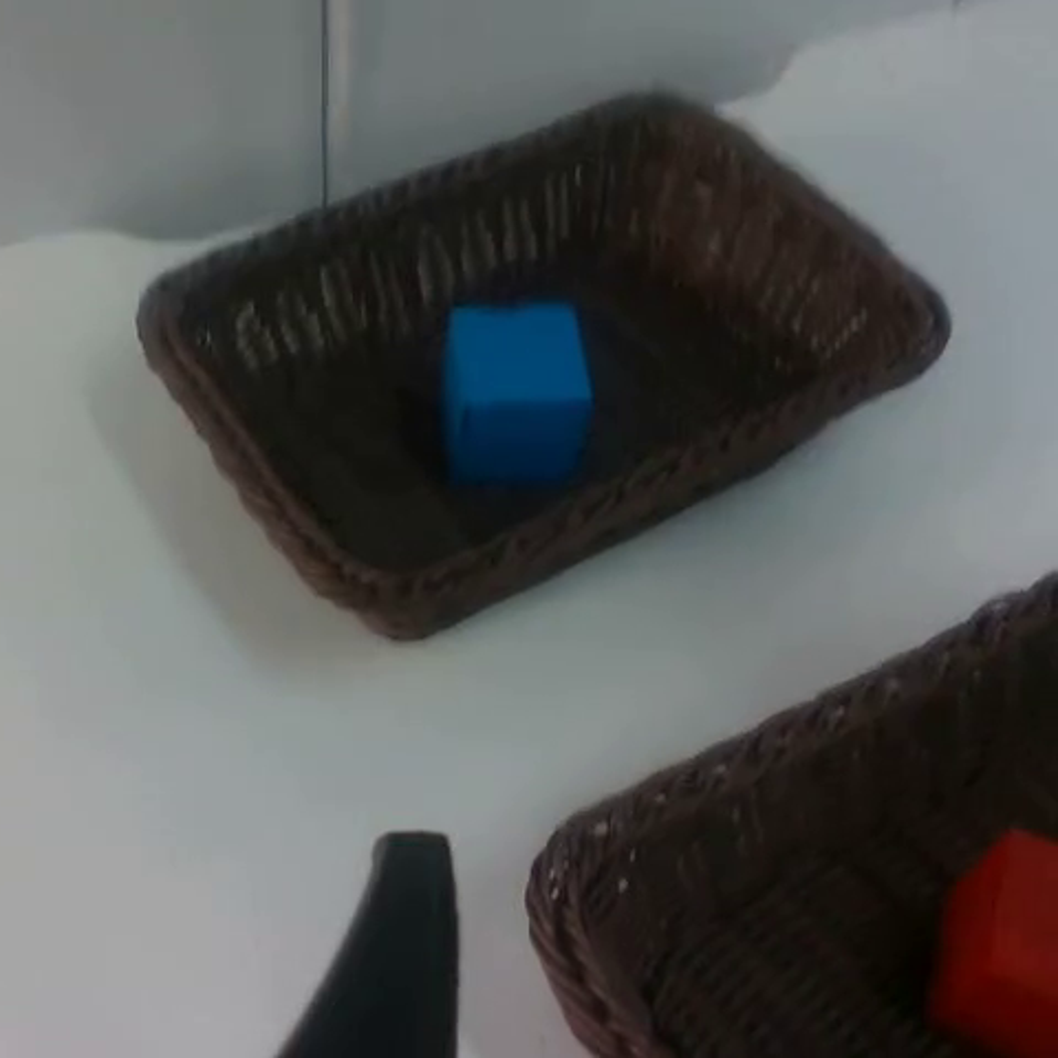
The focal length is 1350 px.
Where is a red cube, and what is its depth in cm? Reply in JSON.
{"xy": [997, 962], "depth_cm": 39.4}
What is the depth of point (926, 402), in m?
0.615
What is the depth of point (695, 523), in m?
0.569
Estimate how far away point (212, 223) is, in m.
0.703
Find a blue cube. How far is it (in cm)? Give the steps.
Location: (512, 391)
Edges: (517, 307), (517, 488)
Apparent size = 488 - 307 = 181 px
Physical size: about 7.3 cm
Depth = focal length * physical size / apparent size = 1350 * 7.3 / 181 = 54.4 cm
